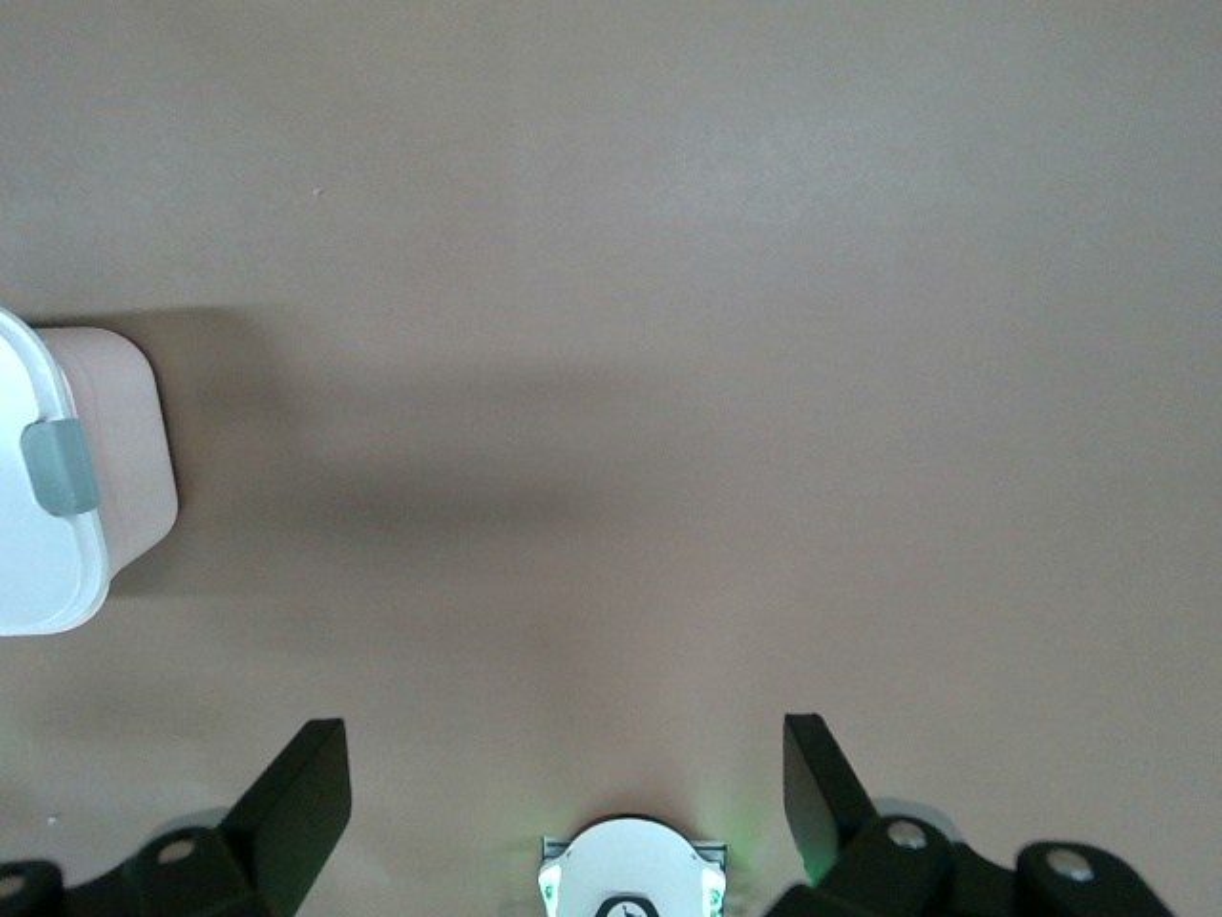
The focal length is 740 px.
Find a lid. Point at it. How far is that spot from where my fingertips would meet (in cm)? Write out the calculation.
Where the fingertips would meet: at (566, 730), depth: about 16.4 cm
Lid: at (52, 545), depth: about 50.8 cm
Forward = object depth - fingertip depth = 50.8 - 16.4 = 34.4 cm
Right of the fingertips: about -38.0 cm
Down from the fingertips: about -0.1 cm
Distance = sqrt(forward^2 + right^2 + down^2) = sqrt(34.4^2 + (-38.0)^2 + (-0.1)^2) = 51.3 cm
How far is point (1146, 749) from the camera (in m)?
0.684
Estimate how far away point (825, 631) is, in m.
0.668
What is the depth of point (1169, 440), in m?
0.606
